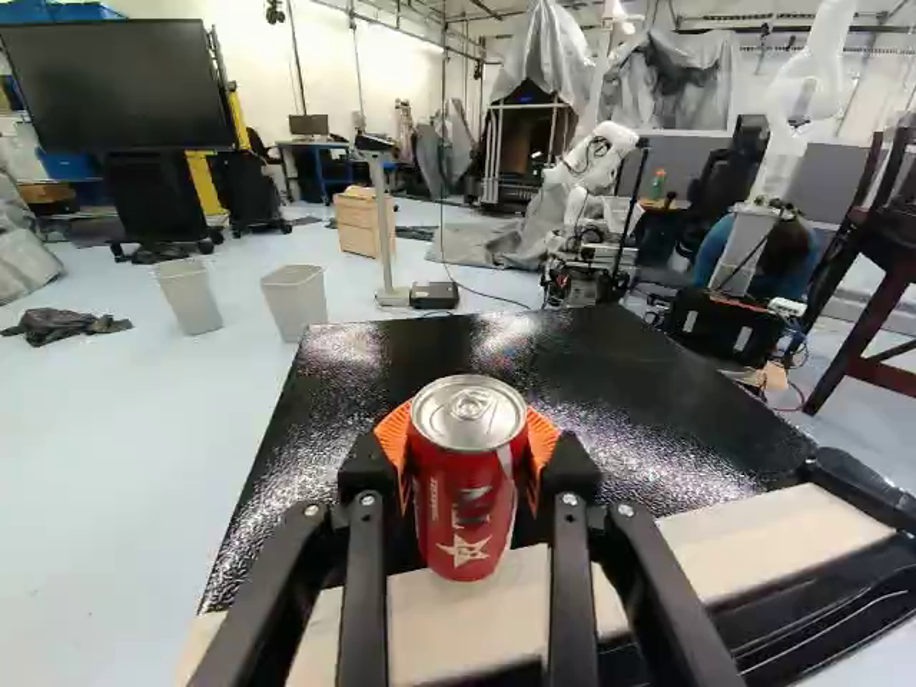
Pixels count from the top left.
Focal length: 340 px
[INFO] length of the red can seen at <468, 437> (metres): 0.11
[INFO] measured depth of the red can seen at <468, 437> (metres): 0.15
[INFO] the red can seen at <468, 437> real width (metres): 0.05
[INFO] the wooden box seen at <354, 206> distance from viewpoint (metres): 3.25
